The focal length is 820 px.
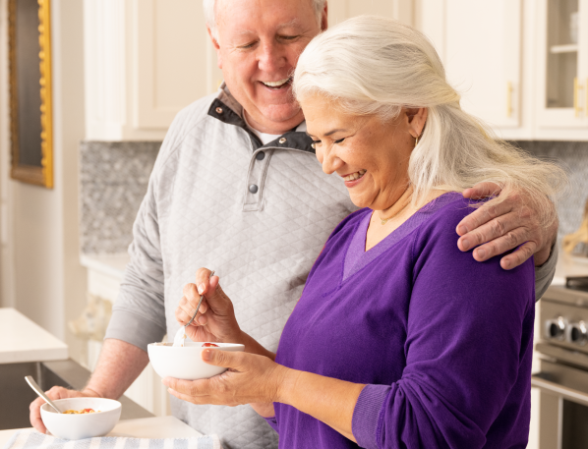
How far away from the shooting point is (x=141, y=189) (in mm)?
3705

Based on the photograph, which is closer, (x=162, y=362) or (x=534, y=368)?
(x=162, y=362)

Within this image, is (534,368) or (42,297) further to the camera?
(42,297)

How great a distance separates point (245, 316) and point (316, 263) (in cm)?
25

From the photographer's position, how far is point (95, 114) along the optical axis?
137 inches

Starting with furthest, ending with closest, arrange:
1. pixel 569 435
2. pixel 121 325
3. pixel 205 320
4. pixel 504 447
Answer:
pixel 569 435, pixel 121 325, pixel 205 320, pixel 504 447

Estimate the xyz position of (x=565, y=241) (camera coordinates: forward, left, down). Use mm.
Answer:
(3214, -1062, 65)

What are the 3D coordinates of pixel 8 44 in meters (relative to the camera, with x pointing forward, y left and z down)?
(4.39, 1.55, -0.97)

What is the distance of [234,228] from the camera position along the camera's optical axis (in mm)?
1560

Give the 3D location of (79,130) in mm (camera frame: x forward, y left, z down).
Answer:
(3620, 957, -420)

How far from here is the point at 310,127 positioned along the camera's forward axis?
3.76ft

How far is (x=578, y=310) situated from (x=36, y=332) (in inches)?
60.6

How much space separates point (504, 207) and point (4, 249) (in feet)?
15.0

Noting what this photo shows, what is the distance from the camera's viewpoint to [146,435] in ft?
4.44

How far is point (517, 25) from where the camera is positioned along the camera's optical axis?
10.1 feet

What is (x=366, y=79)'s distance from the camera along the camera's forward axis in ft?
3.48

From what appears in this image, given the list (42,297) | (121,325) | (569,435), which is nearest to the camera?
(121,325)

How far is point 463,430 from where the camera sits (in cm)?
95

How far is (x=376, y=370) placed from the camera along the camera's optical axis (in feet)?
3.48

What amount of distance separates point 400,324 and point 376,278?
72 millimetres

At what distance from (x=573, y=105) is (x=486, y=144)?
1961 millimetres

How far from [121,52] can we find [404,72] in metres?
2.32

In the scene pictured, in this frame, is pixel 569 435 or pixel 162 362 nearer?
pixel 162 362
